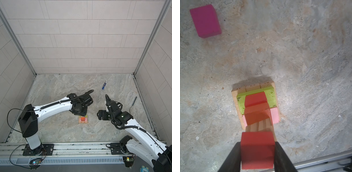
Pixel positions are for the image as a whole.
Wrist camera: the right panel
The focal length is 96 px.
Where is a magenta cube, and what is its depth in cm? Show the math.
Position in the image: (205, 20)
Opposite edges: (194, 24), (217, 18)
Size in pixels = sqrt((217 - 194)**2 + (24 - 18)**2) = 24 px
True size ~ 3.2 cm
Distance from the camera = focal length * true size / size in pixels = 96 * 3.2 / 24 = 12.8 cm
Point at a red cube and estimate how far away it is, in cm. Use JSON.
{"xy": [257, 150], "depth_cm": 8.4}
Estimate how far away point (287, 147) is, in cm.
22.4
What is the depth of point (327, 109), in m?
0.20
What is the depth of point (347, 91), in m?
0.19
